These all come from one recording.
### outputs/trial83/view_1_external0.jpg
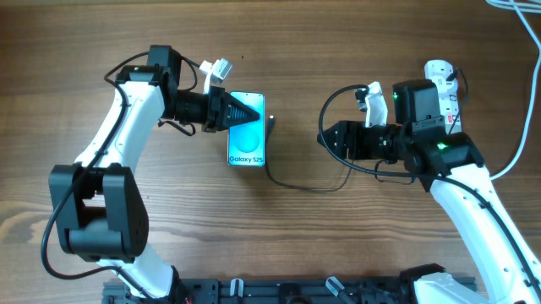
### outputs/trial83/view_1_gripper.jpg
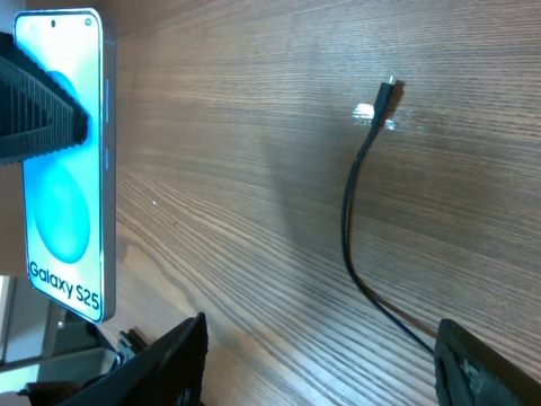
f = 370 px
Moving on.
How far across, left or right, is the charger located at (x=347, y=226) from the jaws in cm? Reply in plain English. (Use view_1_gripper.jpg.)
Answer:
Looks like 2.2 centimeters right.
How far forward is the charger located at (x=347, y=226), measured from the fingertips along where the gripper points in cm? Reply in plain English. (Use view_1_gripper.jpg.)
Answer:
20.6 centimeters from the fingertips.
